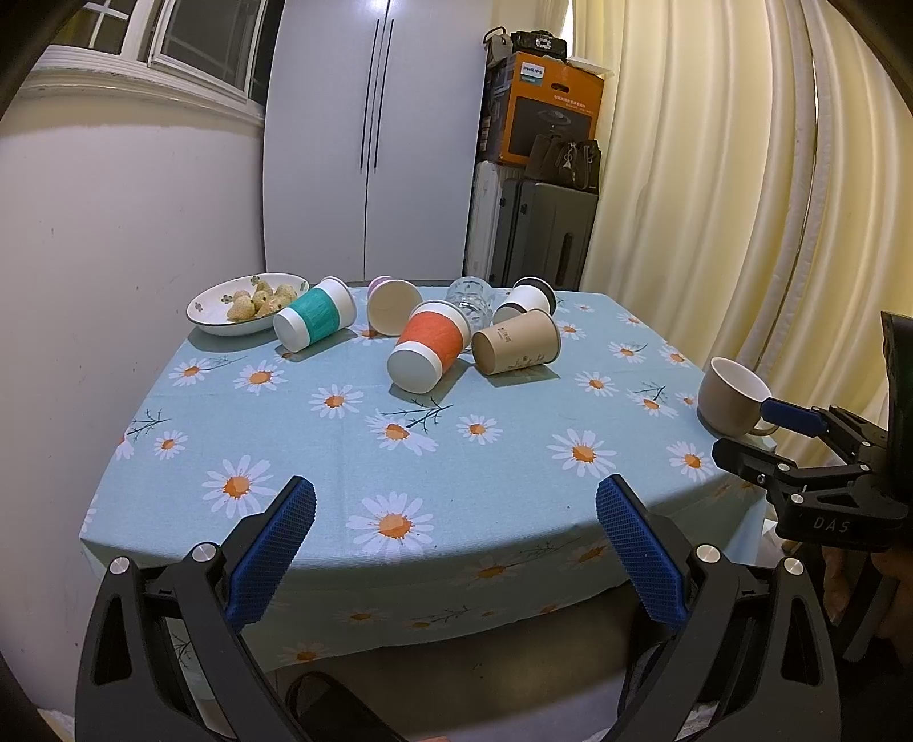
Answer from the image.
Question: Putting the tan mug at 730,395 and the orange-banded cup at 435,336 in a lunchbox without changing their sideways order in the image, on which side does the orange-banded cup at 435,336 end up: right or left?
Answer: left

Question: Would a hand coming straight in from the right edge of the frame pass the orange-banded cup at 435,336's horizontal position before reaching the tan mug's?
Answer: no

